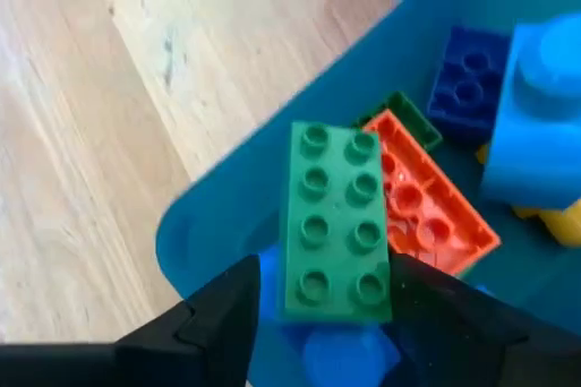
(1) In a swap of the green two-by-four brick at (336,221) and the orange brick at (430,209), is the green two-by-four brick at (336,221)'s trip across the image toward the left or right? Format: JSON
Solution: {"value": "right"}
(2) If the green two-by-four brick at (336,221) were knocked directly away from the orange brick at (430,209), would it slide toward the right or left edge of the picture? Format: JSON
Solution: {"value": "left"}
